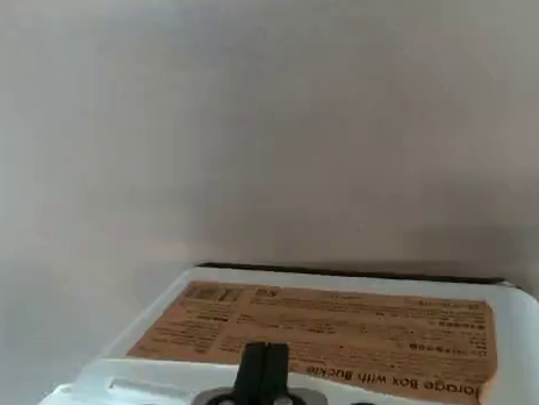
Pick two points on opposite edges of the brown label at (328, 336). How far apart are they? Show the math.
Actual span ≈ 15.2 cm
Edge pixels: (160, 318), (495, 355)
Span in pixels = √((495 − 160)² + (355 − 318)²) = 337 px
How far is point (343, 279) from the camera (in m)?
0.238
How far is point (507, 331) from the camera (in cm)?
18.6
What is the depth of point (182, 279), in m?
0.260
